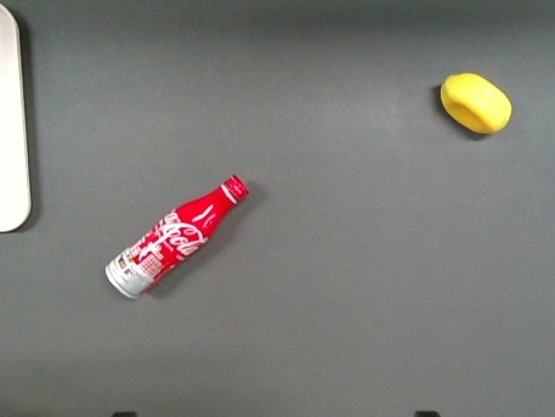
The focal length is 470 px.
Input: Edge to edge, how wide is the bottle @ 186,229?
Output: It measures about 4.9 cm.
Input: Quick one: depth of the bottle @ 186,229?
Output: The depth is 51.7 cm.
